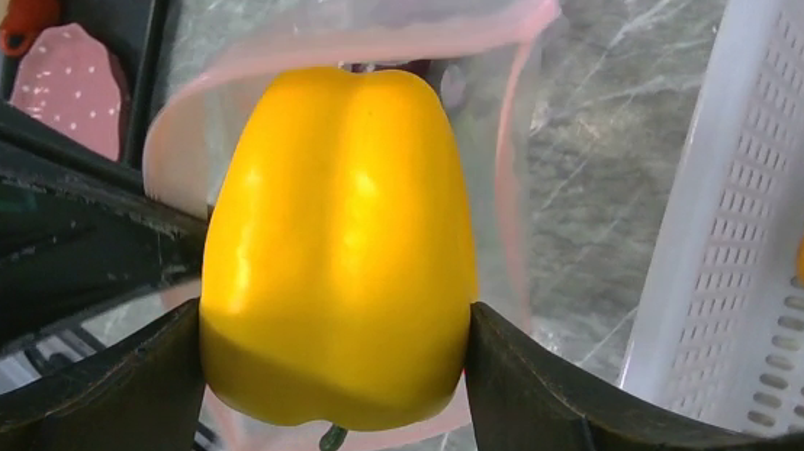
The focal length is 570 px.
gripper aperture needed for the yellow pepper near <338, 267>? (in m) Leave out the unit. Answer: 0.060
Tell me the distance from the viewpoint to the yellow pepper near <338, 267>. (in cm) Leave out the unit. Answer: 12.0
